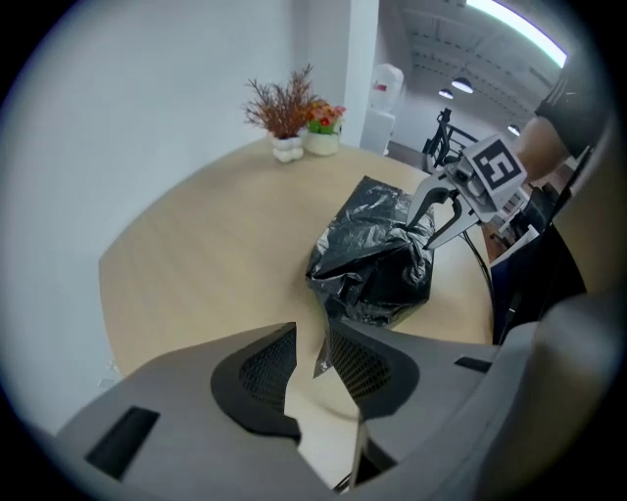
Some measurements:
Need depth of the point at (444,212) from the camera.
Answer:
35.0 cm
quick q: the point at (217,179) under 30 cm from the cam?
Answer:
nope
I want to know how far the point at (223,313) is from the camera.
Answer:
21.1 cm
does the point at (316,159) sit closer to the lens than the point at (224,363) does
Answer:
nope
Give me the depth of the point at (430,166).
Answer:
243.2 cm
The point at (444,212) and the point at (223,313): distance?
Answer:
60.0 cm
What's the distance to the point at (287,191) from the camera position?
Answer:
38.1 cm
